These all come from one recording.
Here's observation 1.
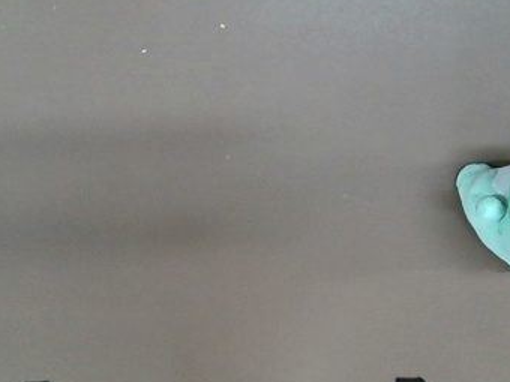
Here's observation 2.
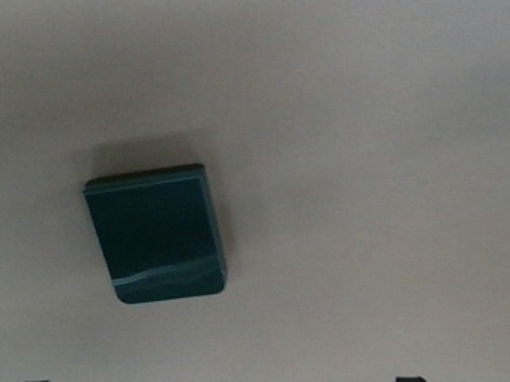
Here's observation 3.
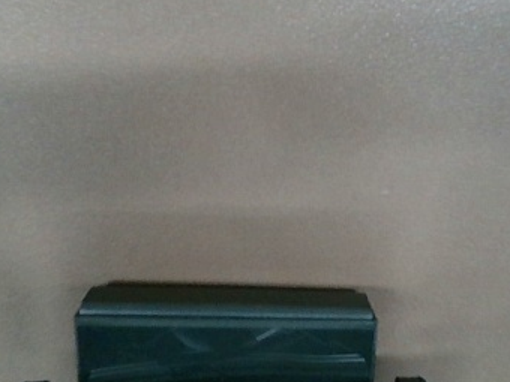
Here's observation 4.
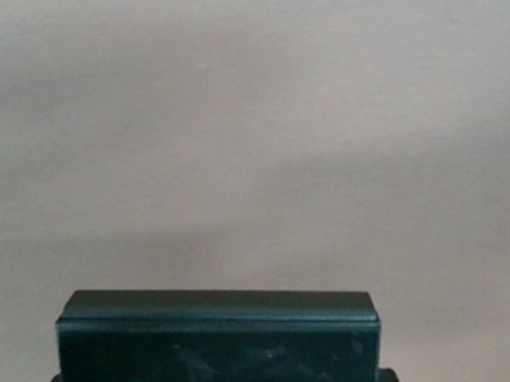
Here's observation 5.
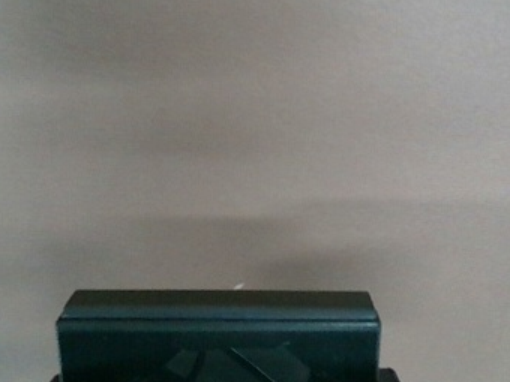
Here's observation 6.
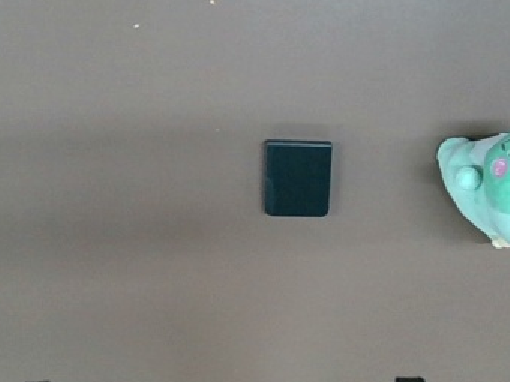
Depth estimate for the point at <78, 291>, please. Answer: 68.7 centimetres
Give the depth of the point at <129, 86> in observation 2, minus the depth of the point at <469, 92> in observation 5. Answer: 15.0 centimetres
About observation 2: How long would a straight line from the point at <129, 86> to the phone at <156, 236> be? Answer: 8.9 centimetres
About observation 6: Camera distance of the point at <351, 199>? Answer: 65.1 centimetres
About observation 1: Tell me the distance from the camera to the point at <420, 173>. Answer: 60.9 centimetres
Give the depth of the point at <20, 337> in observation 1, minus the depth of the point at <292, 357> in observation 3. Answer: 53.5 centimetres
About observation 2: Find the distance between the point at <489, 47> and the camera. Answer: 30.7 centimetres
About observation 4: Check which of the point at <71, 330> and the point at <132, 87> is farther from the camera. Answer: the point at <132, 87>
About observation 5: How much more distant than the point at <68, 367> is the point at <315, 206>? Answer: 6.6 centimetres
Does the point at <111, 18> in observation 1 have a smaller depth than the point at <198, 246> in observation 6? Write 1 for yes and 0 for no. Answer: 1
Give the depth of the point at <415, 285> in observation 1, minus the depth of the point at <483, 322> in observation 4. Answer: 39.0 centimetres
